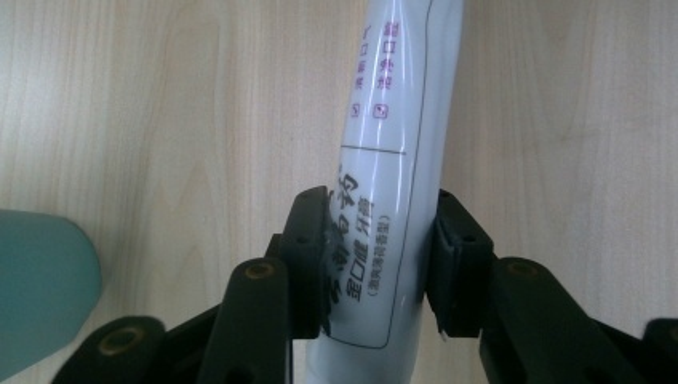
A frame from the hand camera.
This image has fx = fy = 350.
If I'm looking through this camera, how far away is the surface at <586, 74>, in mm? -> Around 150 millimetres.
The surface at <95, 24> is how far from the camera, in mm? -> Its depth is about 185 millimetres.
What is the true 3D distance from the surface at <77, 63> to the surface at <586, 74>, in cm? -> They're about 25 centimetres apart.
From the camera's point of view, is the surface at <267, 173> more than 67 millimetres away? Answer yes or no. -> yes
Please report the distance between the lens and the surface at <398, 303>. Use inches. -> Depth: 3 inches.
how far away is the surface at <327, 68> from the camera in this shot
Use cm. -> It's roughly 17 centimetres from the lens.
